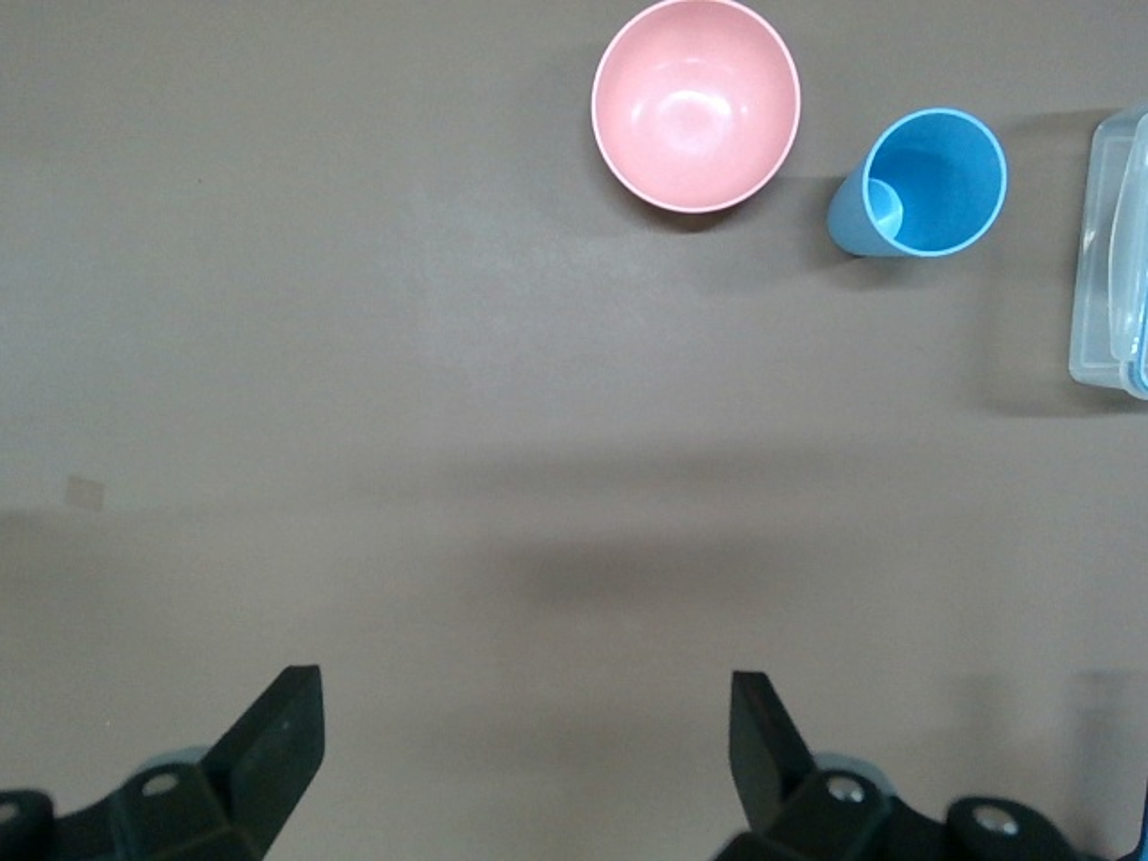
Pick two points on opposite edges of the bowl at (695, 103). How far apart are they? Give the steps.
Physical size: about 13.4 cm
Edge pixels: (592, 106), (799, 106)
Apparent size = 799 - 592 = 207 px
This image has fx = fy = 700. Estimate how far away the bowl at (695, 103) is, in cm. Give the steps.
Distance from the camera = focal length * physical size / apparent size = 700 * 13.4 / 207 = 45.3 cm
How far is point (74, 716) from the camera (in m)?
0.57
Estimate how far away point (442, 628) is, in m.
0.55
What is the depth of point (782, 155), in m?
0.44
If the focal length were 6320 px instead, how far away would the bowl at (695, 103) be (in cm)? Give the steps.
Distance from the camera = focal length * physical size / apparent size = 6320 * 13.4 / 207 = 409.1 cm
